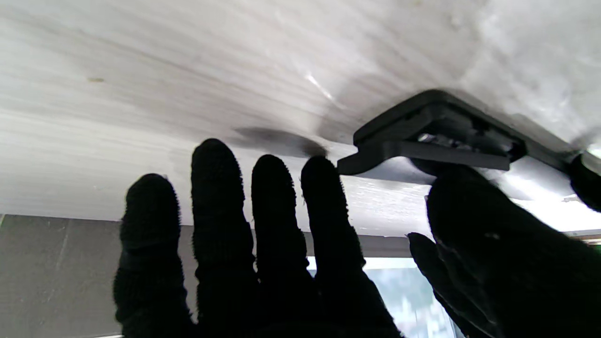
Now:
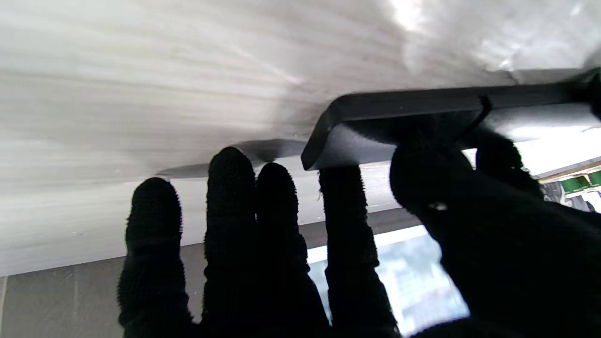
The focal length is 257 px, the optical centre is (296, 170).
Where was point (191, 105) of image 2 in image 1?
[256, 105]
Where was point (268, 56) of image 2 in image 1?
[326, 85]
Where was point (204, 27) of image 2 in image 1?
[293, 59]
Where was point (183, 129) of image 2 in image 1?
[239, 121]
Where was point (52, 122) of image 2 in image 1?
[152, 94]
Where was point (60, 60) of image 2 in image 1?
[189, 57]
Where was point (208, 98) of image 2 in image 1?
[270, 103]
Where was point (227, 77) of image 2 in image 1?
[291, 93]
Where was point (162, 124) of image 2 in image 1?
[227, 113]
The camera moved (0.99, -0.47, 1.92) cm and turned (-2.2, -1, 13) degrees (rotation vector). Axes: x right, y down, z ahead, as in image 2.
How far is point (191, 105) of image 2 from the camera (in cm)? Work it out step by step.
In image 1: (256, 105)
Lens distortion: small
With the camera's turn undone = (256, 105) rotated by (2.2, 1, -13) degrees = (245, 105)
Disparity in x = 245 - 191 = 54 px
Pixels from centre = 245 - 296 = -51 px
Depth = (focal length * move right - pixels from centre * move ahead) / disparity = (257 * 0.99 - (-51) * 1.92) / 54 = (254.43 - (-97.92)) / 54 = 352.35 / 54 = 6.5 cm
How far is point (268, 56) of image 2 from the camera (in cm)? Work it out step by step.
In image 1: (326, 85)
Lens distortion: small
With the camera's turn undone = (326, 85) rotated by (2.2, 1, -13) degrees = (310, 69)
Disparity in x = 310 - 268 = 42 px
Pixels from centre = 310 - 296 = 14 px
Depth = (focal length * move right - pixels from centre * move ahead) / disparity = (257 * 0.99 - 14 * 1.92) / 42 = (254.43 - 26.88) / 42 = 227.55 / 42 = 5.4 cm
